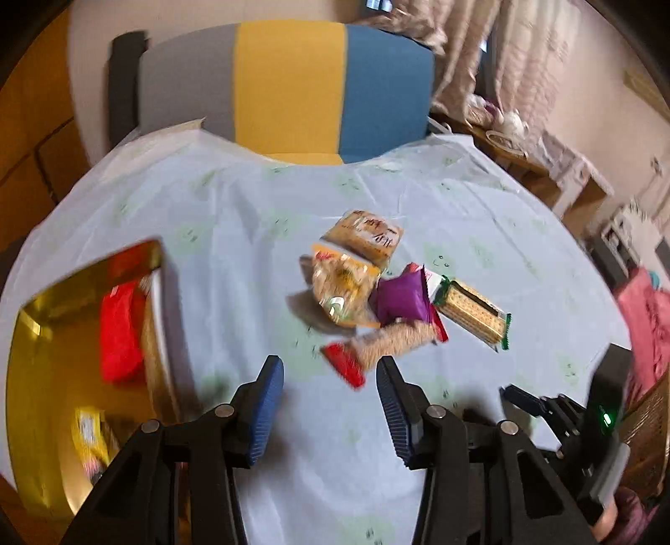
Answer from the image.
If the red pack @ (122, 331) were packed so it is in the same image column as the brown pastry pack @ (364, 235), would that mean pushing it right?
yes
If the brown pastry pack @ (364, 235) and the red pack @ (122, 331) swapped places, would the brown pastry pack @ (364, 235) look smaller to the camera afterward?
no
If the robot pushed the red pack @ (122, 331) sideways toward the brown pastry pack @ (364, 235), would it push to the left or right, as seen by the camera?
right
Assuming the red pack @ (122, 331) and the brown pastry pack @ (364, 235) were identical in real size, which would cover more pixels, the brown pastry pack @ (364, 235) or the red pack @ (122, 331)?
the red pack
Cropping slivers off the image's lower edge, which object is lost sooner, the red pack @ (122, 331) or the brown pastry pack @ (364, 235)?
the red pack
